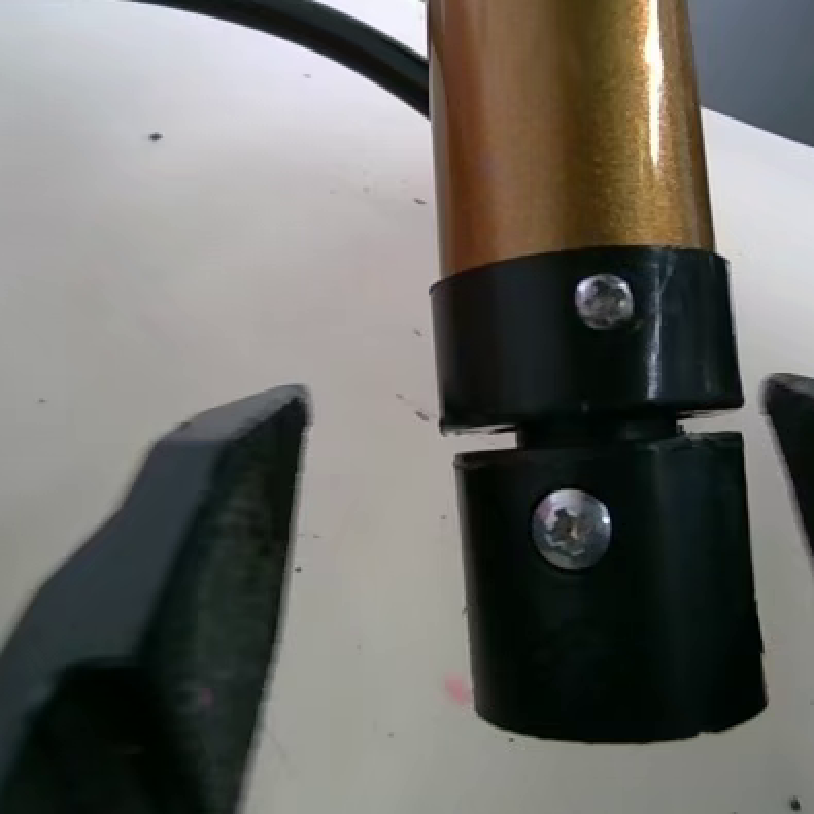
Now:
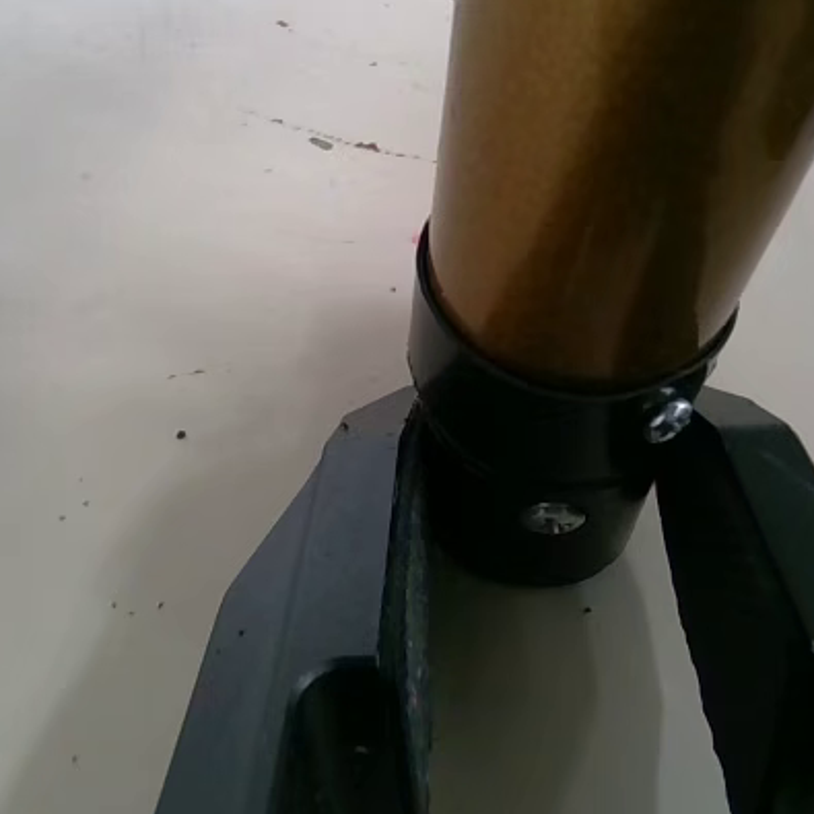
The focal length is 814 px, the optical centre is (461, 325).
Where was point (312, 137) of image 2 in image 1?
[417, 405]
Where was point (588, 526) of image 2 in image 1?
on the gripper
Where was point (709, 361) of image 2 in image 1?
on the gripper
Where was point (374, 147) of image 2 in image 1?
hidden
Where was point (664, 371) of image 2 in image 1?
on the gripper
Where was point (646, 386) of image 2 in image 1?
on the gripper
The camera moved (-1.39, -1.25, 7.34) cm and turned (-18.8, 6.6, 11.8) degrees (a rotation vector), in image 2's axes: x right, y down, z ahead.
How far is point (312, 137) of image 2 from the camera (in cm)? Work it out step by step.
Same point in image 1: (417, 405)
Lens distortion: small
Without the rotation = (417, 405) rotated by (18.8, -6.6, -11.8) degrees = (310, 153)
Parallax in y = 153 - 137 = 16 px
Pixels from centre = 153 - 325 = -172 px
Depth = (focal length * move down - pixels from centre * move ahead) / parallax = (814 * (-1.25) - (-172) * 7.34) / 16 = (-1017.5 - (-1262.48)) / 16 = 244.98 / 16 = 15.3 cm
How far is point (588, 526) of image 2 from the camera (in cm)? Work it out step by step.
Same point in image 1: it moves with the camera, so can't triangulate
Estimated depth ~ 8.5 cm
